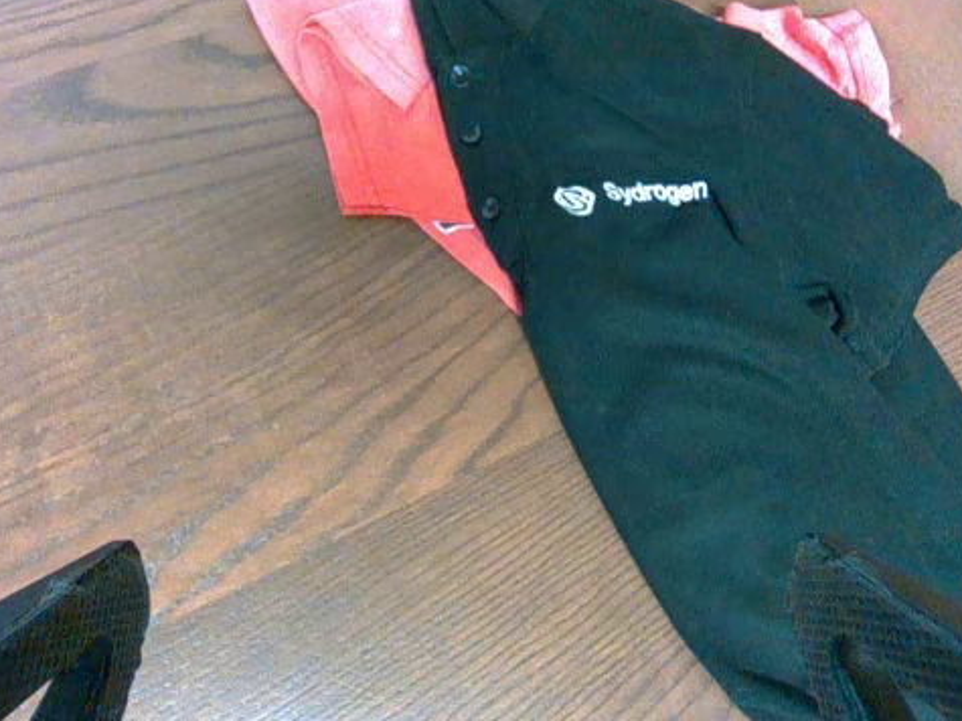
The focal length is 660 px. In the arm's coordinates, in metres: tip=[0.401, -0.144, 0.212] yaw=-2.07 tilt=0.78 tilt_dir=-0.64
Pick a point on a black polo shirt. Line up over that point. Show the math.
Black polo shirt: pixel (722, 231)
Spot straight below the gripper: (393, 589)
Error right in the image: about 0.168 m
Error up in the image: about 0.185 m
Image right, in the arm's axes = (cos(yaw), sin(yaw)) = (cos(-2.07), sin(-2.07)) = (-0.479, -0.878)
Image up, in the arm's axes = (-sin(yaw), cos(yaw)) = (0.878, -0.479)
Move = error right * image right + error up * image up = 0.168 * (-0.479, -0.878) + 0.185 * (0.878, -0.479) = (0.082, -0.236) m
Goal = tip + move = (0.401, -0.144) + (0.082, -0.236) = (0.483, -0.380) m
Length of the move = sqrt(0.082^2 + (-0.236)^2) = 0.250 m
Lined up already (within 0.02 m)? 0.250 >= 0.02, so no
